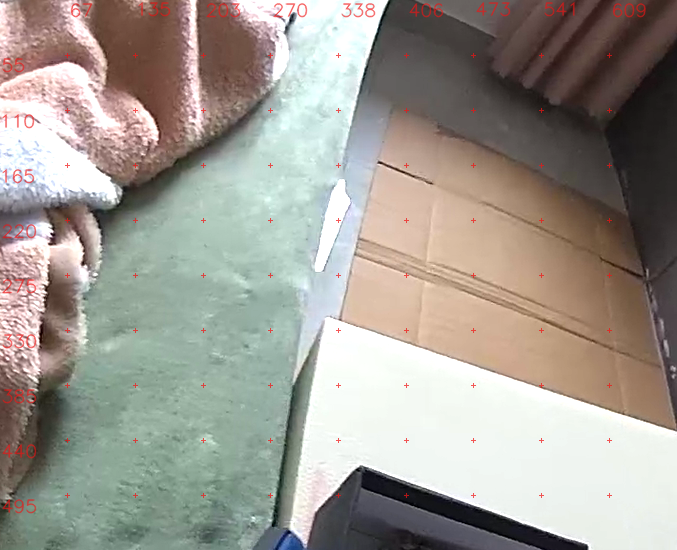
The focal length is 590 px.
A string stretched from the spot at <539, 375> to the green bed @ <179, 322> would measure eighty centimetres.
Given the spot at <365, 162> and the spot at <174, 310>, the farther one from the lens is the spot at <365, 162>.
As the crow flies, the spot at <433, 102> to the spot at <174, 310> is one hundred twenty-five centimetres.
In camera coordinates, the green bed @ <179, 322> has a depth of twenty-eight centimetres.
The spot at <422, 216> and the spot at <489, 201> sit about twenty centimetres from each other.
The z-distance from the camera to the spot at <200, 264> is thirty-one centimetres.
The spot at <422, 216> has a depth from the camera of one hundred eleven centimetres.
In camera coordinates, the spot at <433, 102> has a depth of one hundred forty-one centimetres.
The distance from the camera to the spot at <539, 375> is ninety-five centimetres.
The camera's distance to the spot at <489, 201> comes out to one hundred twenty-two centimetres.
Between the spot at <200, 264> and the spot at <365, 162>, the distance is ninety centimetres.
